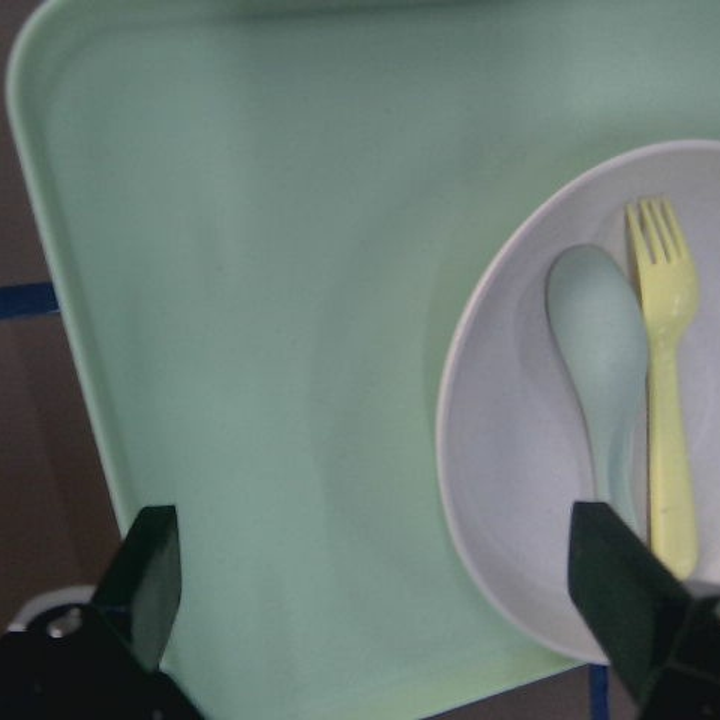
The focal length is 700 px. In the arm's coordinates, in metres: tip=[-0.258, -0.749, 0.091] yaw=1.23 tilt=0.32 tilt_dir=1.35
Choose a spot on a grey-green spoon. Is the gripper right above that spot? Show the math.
Grey-green spoon: at (591, 300)
Going straight down, the gripper lands at: (280, 427)
Offset right in the picture ≈ 0.111 m
Offset up in the picture ≈ 0.041 m
Picture right, in the arm's axes = (cos(yaw), sin(yaw)) = (cos(1.23), sin(1.23)) = (0.334, 0.942)
Picture up, in the arm's axes = (-sin(yaw), cos(yaw)) = (-0.942, 0.334)
Move = offset right × picture right + offset up × picture up = 0.111 × (0.334, 0.942) + 0.041 × (-0.942, 0.334) = (-0.002, 0.118) m
Goal = tip + move = (-0.258, -0.749) + (-0.002, 0.118) = (-0.260, -0.631) m
Distance to move = √((-0.002)² + 0.118²) = 0.118 m
Lined up (within 0.02 m)? 0.118 ≥ 0.02, so no
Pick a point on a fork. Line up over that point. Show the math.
Fork: at (665, 263)
Going straight down, the gripper lands at: (280, 427)
Offset right in the picture ≈ 0.143 m
Offset up in the picture ≈ 0.054 m
Picture right, in the arm's axes = (cos(yaw), sin(yaw)) = (cos(1.23), sin(1.23)) = (0.334, 0.942)
Picture up, in the arm's axes = (-sin(yaw), cos(yaw)) = (-0.942, 0.334)
Move = offset right × picture right + offset up × picture up = 0.143 × (0.334, 0.942) + 0.054 × (-0.942, 0.334) = (-0.003, 0.153) m
Goal = tip + move = (-0.258, -0.749) + (-0.003, 0.153) = (-0.261, -0.596) m
Distance to move = √((-0.003)² + 0.153²) = 0.153 m
Lined up to begin with (within 0.02 m)? 0.153 ≥ 0.02, so no
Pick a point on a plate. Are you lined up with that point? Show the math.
Plate: at (512, 441)
Going straight down, the gripper lands at: (280, 427)
Offset right in the picture ≈ 0.089 m
Offset up in the picture ≈ -0.012 m
Picture right, in the arm's axes = (cos(yaw), sin(yaw)) = (cos(1.23), sin(1.23)) = (0.334, 0.942)
Picture up, in the arm's axes = (-sin(yaw), cos(yaw)) = (-0.942, 0.334)
Move = offset right × picture right + offset up × picture up = 0.089 × (0.334, 0.942) + (-0.012) × (-0.942, 0.334) = (0.041, 0.080) m
Goal = tip + move = (-0.258, -0.749) + (0.041, 0.080) = (-0.217, -0.669) m
Distance to move = √(0.041² + 0.080²) = 0.090 m
Lined up (within 0.02 m)? 0.090 ≥ 0.02, so no
